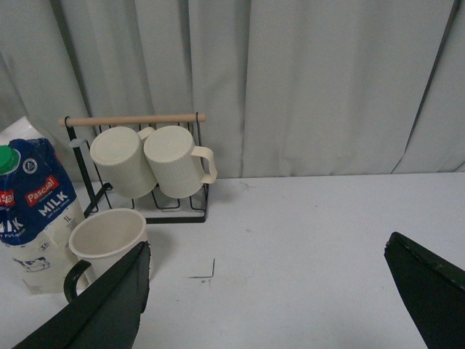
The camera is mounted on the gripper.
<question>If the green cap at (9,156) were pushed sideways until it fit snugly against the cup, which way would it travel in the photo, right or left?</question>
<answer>Right</answer>
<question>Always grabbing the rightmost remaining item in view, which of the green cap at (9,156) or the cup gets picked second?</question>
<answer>The green cap</answer>
